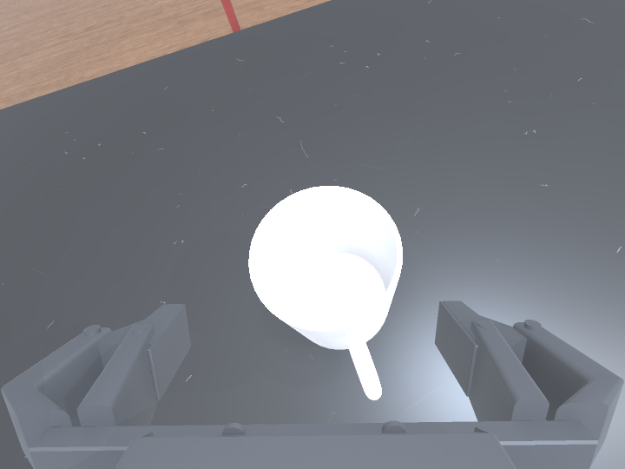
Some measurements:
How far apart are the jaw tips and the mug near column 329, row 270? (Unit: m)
About 0.159 m straight-line.
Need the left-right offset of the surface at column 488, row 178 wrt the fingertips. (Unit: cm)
16.8 cm to the right, approximately.
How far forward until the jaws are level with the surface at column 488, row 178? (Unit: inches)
7.6 in forward.
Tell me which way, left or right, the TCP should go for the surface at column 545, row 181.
Right, that's it.
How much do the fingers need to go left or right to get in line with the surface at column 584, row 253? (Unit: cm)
22.4 cm to the right to line up with the surface at column 584, row 253.
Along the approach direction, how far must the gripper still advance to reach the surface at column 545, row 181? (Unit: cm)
About 18.2 cm along the axis.
